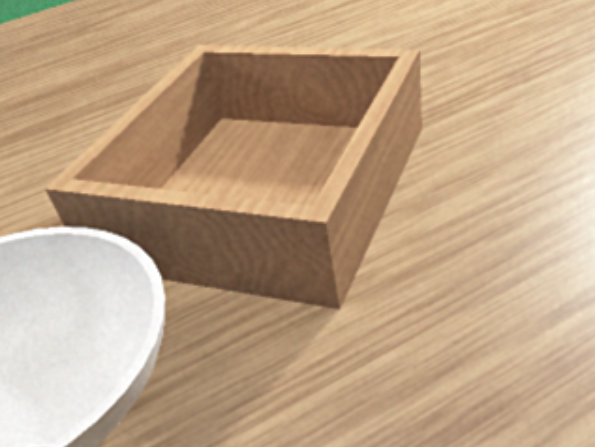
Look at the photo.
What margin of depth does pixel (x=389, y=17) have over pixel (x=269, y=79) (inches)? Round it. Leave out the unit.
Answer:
4
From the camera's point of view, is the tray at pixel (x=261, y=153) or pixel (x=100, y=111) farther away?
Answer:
pixel (x=100, y=111)
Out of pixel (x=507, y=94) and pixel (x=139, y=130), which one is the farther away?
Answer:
pixel (x=507, y=94)
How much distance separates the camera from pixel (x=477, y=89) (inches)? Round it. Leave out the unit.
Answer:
13
